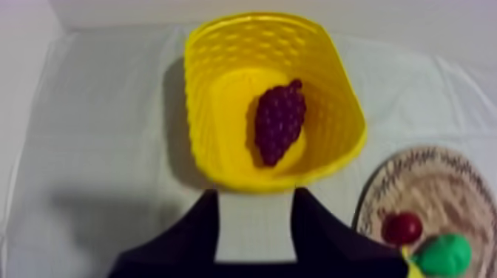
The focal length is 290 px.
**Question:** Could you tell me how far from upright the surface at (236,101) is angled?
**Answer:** 90 degrees

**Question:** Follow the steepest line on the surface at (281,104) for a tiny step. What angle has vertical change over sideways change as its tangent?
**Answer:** 11 degrees

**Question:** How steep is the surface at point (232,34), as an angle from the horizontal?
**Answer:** 87 degrees

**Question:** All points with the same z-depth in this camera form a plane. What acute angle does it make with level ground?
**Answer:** 24 degrees

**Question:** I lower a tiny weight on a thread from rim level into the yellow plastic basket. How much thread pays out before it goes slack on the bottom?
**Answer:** 0.112m

